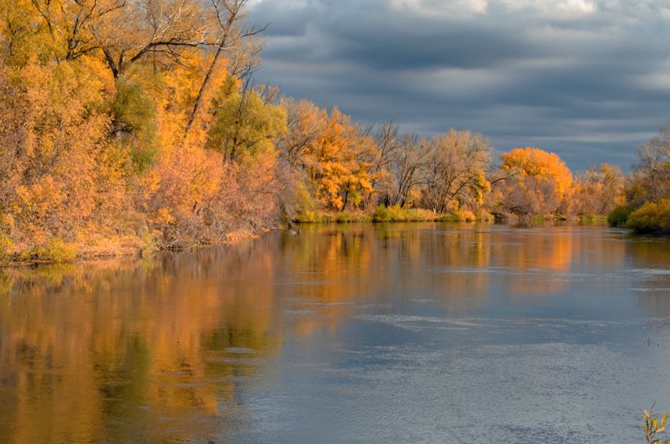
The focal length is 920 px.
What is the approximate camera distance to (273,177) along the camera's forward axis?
57.7m

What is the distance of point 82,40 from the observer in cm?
3665

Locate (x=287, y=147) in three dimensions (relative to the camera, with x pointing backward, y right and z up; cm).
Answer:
(-7635, -396, 623)

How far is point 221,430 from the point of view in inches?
464

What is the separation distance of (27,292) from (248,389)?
12945 millimetres

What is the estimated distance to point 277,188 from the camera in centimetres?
5864

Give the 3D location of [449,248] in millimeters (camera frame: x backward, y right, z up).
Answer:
(-49495, 6083, -1351)

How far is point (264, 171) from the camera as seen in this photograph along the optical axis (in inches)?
2136

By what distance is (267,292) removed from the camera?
26.6 metres

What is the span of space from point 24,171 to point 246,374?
19680 millimetres

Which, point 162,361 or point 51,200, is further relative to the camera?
point 51,200

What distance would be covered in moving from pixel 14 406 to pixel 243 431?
3.27m

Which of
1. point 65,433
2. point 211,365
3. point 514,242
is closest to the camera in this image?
point 65,433

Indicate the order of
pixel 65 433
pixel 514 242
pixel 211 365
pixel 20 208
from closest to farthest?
1. pixel 65 433
2. pixel 211 365
3. pixel 20 208
4. pixel 514 242

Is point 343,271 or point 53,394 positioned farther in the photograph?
point 343,271

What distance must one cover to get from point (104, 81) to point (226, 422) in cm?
2690

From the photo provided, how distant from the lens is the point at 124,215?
126 ft

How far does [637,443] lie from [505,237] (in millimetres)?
54042

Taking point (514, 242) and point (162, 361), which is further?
point (514, 242)

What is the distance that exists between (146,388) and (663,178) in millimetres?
69050

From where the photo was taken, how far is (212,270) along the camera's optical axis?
3324 cm

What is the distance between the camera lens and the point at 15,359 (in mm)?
15767

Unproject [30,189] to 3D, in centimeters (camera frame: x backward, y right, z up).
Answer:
(-3144, -1043, 115)
